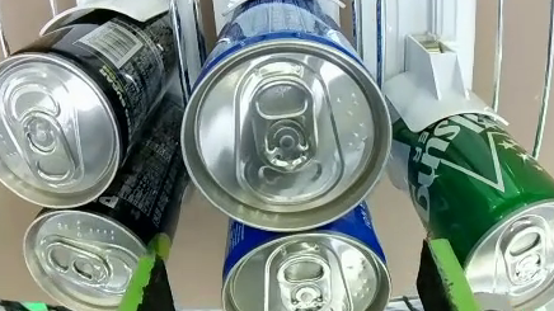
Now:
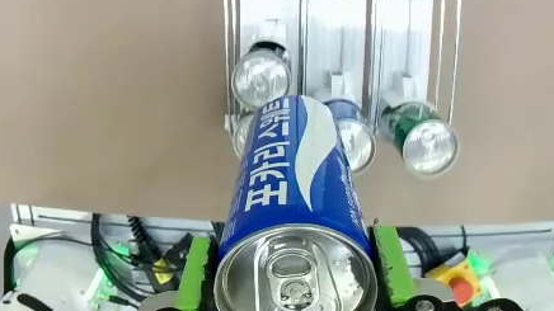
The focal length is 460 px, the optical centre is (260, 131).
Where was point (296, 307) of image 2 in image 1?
moved
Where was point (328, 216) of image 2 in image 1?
moved
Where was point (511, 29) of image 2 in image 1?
out of view
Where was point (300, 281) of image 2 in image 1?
moved
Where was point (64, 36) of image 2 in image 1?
out of view
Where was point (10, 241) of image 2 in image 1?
out of view
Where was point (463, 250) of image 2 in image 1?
hidden
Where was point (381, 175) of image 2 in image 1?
[390, 225]
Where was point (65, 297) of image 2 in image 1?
out of view
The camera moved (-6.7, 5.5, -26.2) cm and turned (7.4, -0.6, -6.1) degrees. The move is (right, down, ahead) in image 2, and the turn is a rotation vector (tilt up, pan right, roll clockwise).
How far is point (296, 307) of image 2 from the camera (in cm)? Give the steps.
Same point in image 1: it moved, so can't triangulate
Estimated depth ≈ 13.0 cm
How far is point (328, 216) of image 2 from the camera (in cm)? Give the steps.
Same point in image 1: it moved, so can't triangulate
Estimated depth ≈ 13.1 cm
